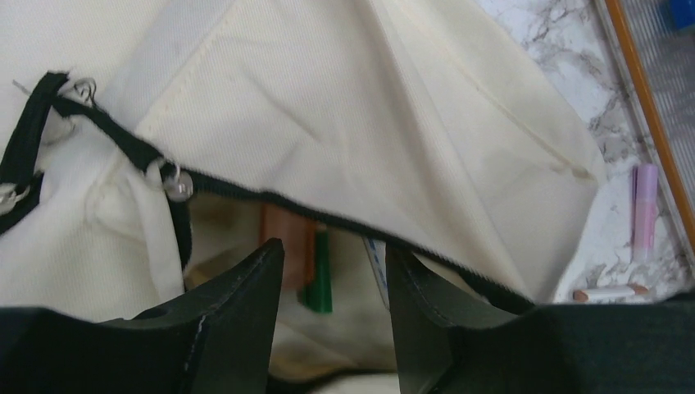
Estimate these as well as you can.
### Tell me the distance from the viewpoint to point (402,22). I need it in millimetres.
197 millimetres

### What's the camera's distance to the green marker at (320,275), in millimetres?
179 millimetres

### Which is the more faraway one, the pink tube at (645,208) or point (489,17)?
The pink tube at (645,208)

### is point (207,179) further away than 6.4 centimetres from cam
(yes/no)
Yes

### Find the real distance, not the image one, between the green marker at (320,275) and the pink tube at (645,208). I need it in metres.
0.437 metres

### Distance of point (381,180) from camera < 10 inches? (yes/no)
Yes

